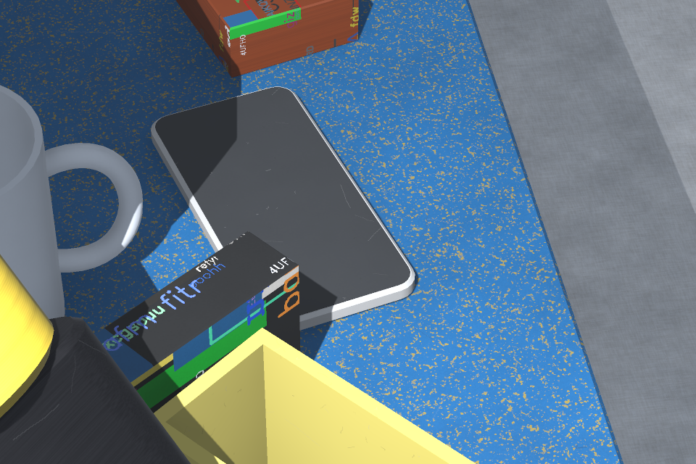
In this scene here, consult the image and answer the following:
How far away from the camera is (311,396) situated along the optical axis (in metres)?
0.74

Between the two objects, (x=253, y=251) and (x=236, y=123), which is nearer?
(x=253, y=251)

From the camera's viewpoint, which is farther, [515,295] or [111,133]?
[111,133]

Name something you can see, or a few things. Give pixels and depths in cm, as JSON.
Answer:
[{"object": "phone", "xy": [284, 199], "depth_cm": 89.2}]

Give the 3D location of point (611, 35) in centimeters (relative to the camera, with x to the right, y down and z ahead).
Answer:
(30.7, -22.9, 237.4)

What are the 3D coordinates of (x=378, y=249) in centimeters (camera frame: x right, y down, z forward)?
(1.3, 0.8, 86.9)

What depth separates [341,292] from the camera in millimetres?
849

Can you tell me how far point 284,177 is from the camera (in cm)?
90.3

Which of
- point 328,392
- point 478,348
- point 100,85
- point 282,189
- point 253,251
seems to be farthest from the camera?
point 100,85

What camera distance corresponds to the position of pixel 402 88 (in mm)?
962

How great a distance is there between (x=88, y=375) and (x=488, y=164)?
44.5 cm

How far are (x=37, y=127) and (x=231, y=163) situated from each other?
0.443ft

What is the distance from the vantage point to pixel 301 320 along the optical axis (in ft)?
2.75

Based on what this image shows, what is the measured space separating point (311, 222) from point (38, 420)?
39.8cm

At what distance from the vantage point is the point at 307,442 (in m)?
0.76

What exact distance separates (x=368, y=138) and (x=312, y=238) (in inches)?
3.18

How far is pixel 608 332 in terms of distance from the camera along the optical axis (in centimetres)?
201.7

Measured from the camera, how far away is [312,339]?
0.84m
